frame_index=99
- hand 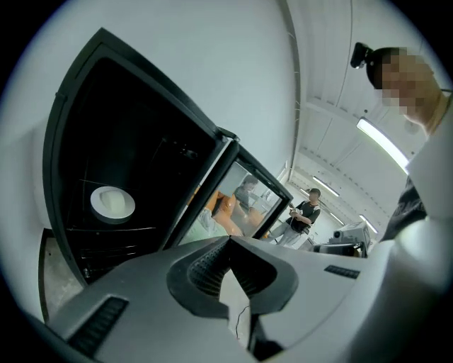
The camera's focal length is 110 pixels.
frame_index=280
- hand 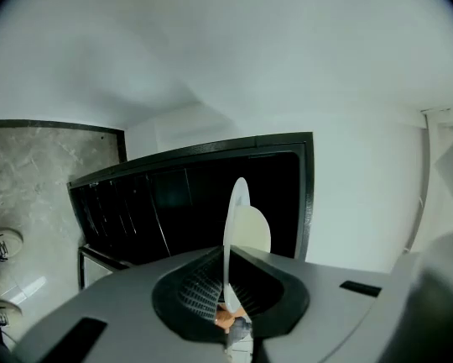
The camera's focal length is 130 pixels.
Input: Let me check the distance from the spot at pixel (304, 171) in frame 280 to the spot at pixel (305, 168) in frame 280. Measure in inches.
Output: The distance of the spot at pixel (304, 171) in frame 280 from the spot at pixel (305, 168) in frame 280 is about 0.3 inches.
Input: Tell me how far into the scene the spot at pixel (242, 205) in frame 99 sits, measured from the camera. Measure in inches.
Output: From where the picture was taken, the spot at pixel (242, 205) in frame 99 is about 16.1 inches away.
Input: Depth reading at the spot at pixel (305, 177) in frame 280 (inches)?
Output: The spot at pixel (305, 177) in frame 280 appears at a camera distance of 8.8 inches.
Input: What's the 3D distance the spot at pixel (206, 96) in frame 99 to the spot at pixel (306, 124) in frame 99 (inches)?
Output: The estimated distance from the spot at pixel (306, 124) in frame 99 to the spot at pixel (206, 96) in frame 99 is 108.1 inches.
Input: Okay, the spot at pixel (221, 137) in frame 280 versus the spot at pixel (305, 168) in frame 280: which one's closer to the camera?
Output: Between the spot at pixel (221, 137) in frame 280 and the spot at pixel (305, 168) in frame 280, the one closer to the camera is the spot at pixel (305, 168) in frame 280.
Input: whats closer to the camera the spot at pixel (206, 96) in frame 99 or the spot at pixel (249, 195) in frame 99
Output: Between the spot at pixel (206, 96) in frame 99 and the spot at pixel (249, 195) in frame 99, the one that comes first in depth is the spot at pixel (249, 195) in frame 99.
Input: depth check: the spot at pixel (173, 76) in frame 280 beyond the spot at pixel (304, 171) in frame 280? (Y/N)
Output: Y.
